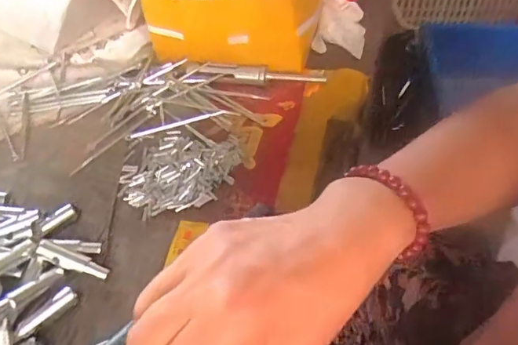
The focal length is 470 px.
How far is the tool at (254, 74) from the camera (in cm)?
45.1
